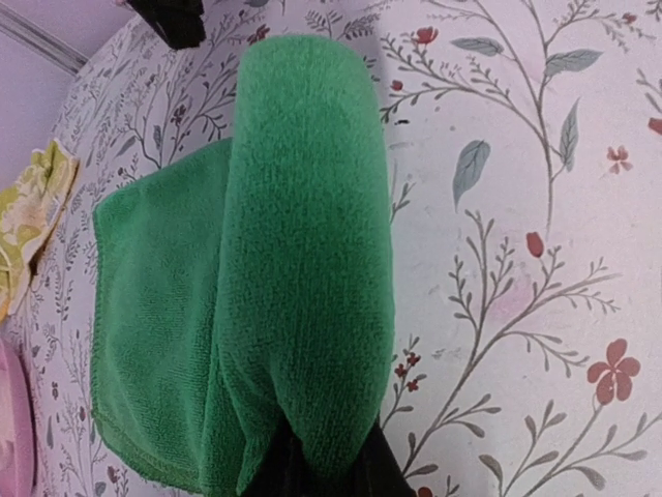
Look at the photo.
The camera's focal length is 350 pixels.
depth from camera for the spot at (261, 417)
Answer in cm. A rough figure will do. Digits only.
8
Camera distance of the spot at (434, 462)? Answer in cm. A rough figure will do. Digits only.
9
Tell me if the spot at (100, 221) is nearer to the camera than 10 centimetres. (Y/N)
N
Please determine how far apart the spot at (434, 462) and the spot at (398, 392) are. Answer in cm. A rough figure will do. Digits only.
3
Please report the distance between the lens and the spot at (484, 169). Answer in cm. A rough figure will do. Digits only.
11
